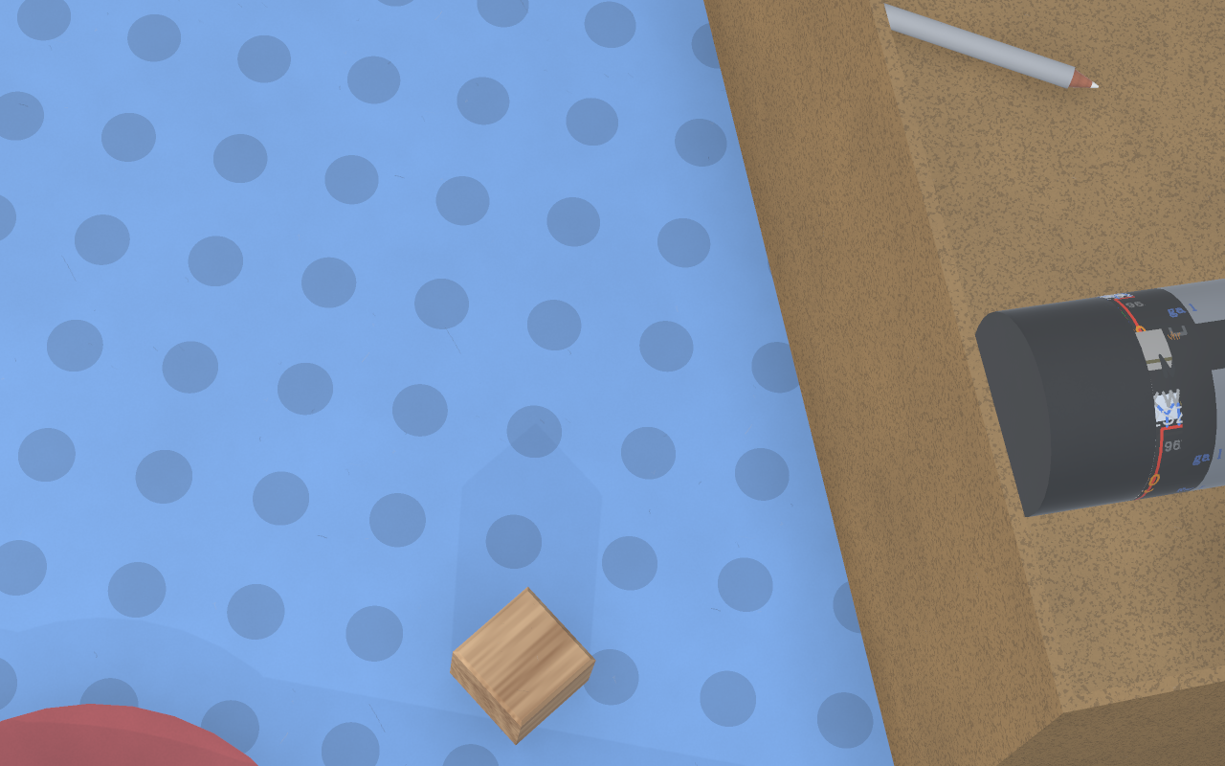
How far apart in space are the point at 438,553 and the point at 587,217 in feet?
0.507

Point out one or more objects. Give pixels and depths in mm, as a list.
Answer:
- cube [522,665]: 911 mm

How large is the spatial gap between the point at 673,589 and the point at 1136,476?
0.614 ft

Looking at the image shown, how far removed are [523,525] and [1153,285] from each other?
0.921 ft

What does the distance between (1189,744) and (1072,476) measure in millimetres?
102

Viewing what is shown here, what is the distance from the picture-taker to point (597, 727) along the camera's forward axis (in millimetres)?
944

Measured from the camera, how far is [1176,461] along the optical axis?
888 millimetres

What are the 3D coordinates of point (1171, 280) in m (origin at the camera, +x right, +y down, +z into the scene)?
(0.231, -0.043, 1.026)

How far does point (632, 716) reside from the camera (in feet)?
3.106

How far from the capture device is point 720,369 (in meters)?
0.997

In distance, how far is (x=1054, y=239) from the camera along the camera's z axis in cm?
102.7

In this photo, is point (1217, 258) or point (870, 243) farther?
point (1217, 258)

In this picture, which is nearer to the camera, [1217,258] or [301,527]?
[301,527]

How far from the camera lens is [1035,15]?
106.1cm

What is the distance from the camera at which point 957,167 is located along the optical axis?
3.392ft

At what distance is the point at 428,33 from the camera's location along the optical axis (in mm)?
1035

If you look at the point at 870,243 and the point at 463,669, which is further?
the point at 463,669

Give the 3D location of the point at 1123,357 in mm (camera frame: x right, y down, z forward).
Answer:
(181, -9, 878)
